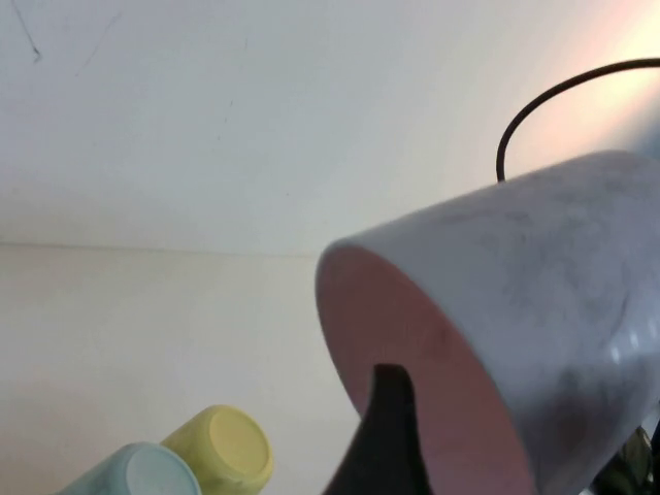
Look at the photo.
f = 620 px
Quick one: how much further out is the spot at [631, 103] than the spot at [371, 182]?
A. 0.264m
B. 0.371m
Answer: A.
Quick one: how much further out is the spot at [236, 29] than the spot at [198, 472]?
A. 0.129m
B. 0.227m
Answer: B.
